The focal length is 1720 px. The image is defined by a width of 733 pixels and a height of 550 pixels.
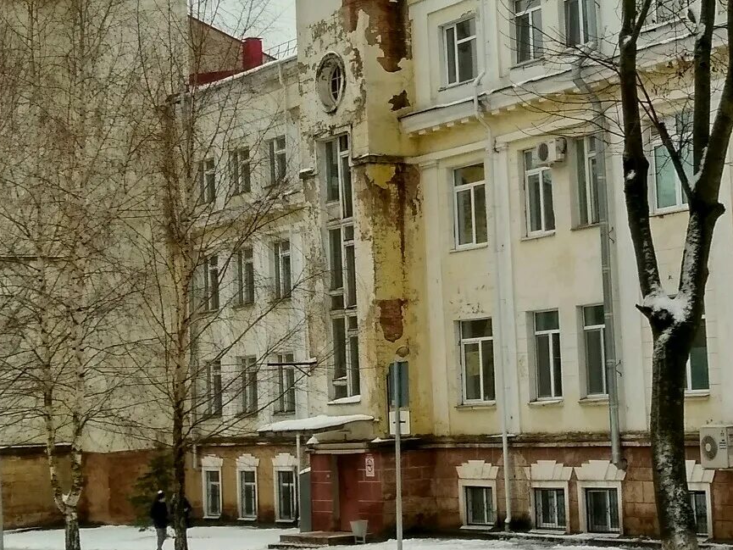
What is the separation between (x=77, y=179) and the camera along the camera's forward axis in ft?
111

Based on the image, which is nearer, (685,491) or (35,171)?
(685,491)

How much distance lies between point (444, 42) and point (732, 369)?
454 inches

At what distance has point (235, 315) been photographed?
47526 millimetres

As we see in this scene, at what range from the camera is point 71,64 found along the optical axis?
125 feet

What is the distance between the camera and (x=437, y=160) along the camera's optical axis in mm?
38012

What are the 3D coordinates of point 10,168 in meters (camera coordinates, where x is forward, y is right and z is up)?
(35.31, -7.12, 2.16)

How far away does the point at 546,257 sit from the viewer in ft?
115

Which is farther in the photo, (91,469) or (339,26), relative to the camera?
(91,469)

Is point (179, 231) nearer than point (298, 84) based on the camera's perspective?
Yes

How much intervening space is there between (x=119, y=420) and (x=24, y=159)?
19.6 ft

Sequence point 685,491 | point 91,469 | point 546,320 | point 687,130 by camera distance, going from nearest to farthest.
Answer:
point 685,491 < point 687,130 < point 546,320 < point 91,469

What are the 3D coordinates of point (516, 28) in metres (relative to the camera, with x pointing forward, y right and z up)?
(35.98, 3.15, 5.20)

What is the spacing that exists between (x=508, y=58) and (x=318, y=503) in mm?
11023

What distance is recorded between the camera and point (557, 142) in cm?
3412

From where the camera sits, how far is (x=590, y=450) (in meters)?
33.5

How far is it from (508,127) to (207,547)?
11975 millimetres

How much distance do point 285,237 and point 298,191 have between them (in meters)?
5.06

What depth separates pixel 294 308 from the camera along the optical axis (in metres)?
42.8

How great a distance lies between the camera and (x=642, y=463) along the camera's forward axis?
32180mm

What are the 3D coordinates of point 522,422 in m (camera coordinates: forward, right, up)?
(35.58, 3.23, -3.05)

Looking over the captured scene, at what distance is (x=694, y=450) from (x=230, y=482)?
20.7 meters

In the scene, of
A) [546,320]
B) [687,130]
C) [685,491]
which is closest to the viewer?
[685,491]
